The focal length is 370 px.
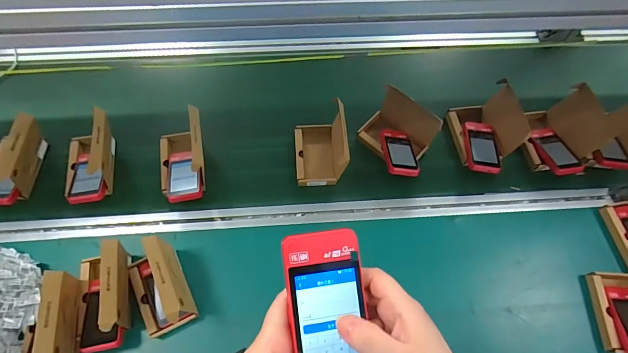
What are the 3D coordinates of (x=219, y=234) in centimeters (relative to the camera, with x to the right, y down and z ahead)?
(-18.1, 11.1, 70.7)

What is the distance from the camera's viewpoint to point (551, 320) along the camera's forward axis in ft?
2.186

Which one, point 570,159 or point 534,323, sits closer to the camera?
point 534,323

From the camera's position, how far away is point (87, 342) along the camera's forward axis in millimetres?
588

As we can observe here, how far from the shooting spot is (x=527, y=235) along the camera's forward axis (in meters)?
0.758

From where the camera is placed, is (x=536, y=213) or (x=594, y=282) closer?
(x=594, y=282)

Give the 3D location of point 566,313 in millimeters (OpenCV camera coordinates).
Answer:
(461, 251, 675)

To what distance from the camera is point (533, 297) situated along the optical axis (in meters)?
0.695

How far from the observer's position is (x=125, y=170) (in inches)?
31.36

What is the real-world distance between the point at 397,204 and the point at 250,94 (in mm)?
773

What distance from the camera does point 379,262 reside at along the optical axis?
751 mm

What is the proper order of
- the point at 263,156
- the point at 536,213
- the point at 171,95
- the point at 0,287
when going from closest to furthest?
the point at 0,287 < the point at 536,213 < the point at 171,95 < the point at 263,156

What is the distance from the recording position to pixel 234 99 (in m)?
1.333

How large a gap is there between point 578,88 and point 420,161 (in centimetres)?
45.9

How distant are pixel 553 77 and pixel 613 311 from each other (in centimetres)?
87.1

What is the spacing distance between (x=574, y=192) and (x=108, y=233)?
39.57 inches

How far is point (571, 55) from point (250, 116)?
1100 millimetres

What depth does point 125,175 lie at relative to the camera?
792 mm

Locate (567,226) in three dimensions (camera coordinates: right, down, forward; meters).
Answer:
(0.525, 0.104, 0.765)

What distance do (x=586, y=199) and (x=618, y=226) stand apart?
9.9 cm

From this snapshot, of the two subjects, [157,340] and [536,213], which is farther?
[536,213]

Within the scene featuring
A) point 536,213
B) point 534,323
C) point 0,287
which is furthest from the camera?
point 536,213

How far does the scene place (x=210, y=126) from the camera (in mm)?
1342
